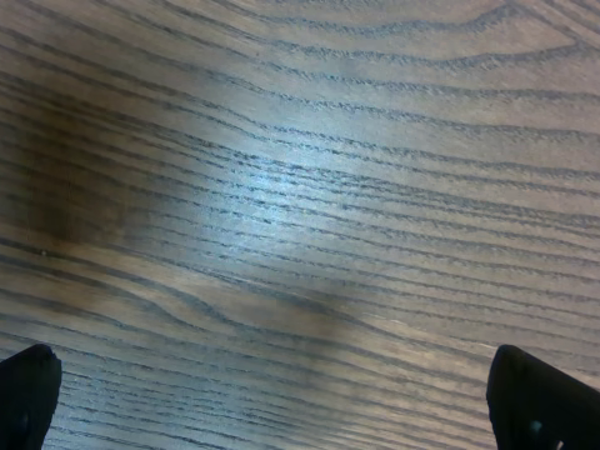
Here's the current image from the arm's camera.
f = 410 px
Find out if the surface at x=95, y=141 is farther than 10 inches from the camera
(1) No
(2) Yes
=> 1
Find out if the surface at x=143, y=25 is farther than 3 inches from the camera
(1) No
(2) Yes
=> 2
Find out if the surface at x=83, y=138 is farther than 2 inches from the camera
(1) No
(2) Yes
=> 2
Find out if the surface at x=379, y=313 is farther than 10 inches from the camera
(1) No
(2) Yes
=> 1
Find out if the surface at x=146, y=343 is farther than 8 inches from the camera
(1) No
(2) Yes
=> 1
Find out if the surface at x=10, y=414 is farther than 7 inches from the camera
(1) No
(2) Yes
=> 1
